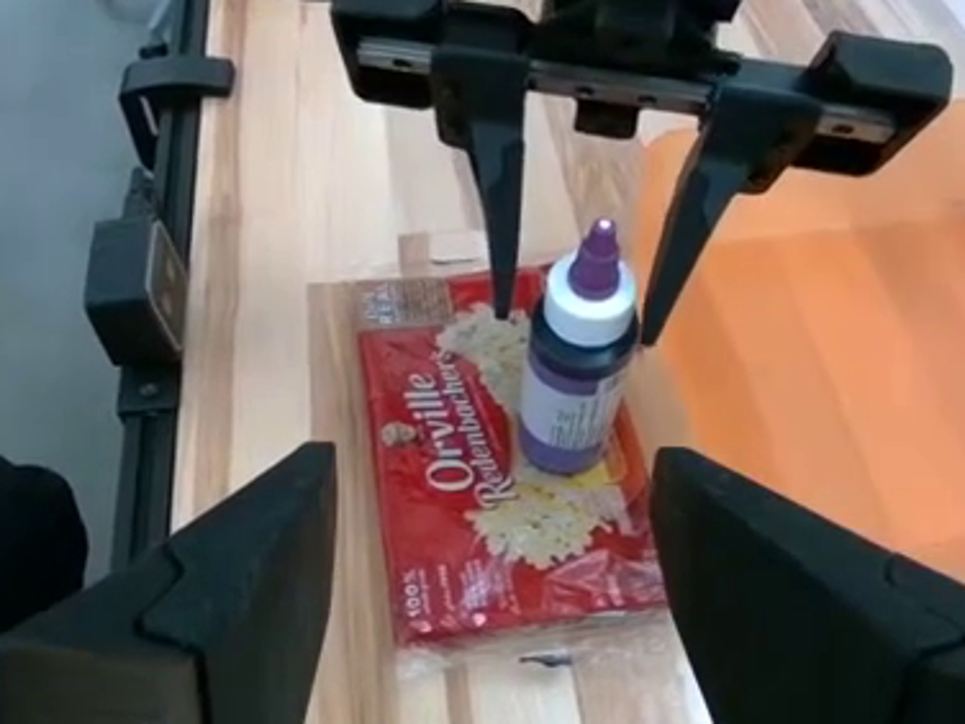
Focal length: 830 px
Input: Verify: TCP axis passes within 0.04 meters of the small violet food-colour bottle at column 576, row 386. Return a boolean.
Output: False
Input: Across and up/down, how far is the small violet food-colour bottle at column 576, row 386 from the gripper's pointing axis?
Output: 0.039 meters right, then 0.049 meters down
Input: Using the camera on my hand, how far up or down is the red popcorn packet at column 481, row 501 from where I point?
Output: 0.109 meters down
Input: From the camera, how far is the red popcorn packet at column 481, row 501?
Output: 0.308 meters
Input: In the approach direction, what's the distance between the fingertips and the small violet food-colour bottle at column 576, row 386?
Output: 0.142 meters
